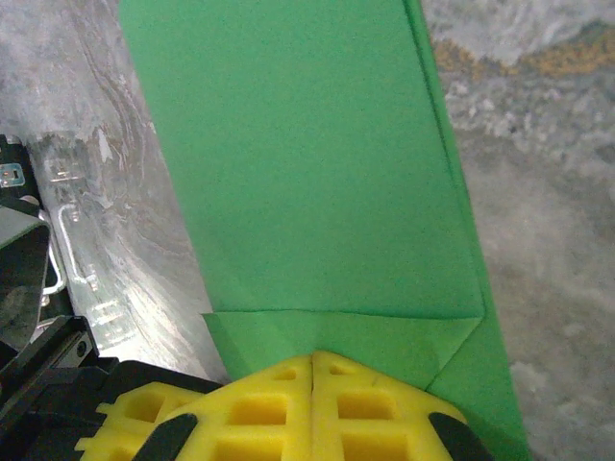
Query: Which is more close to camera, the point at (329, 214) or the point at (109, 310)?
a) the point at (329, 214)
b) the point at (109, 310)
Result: a) the point at (329, 214)
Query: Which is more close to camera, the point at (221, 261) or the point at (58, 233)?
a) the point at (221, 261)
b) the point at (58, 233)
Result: a) the point at (221, 261)
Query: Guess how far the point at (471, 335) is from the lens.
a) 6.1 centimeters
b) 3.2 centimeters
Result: a) 6.1 centimeters
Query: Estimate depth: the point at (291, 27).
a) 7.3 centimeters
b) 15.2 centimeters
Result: a) 7.3 centimeters
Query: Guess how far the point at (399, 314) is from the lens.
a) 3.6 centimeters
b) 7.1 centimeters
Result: b) 7.1 centimeters
